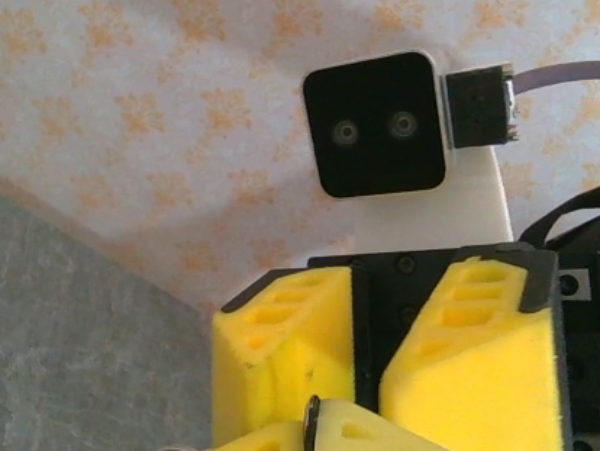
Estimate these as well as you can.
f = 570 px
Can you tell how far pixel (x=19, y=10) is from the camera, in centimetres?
56.0
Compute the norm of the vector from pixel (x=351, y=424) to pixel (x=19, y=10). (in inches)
23.9
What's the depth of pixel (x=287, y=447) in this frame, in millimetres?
78
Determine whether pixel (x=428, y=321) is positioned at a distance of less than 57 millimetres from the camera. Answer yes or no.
No.
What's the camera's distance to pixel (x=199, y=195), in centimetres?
65.6
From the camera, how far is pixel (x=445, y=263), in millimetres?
166
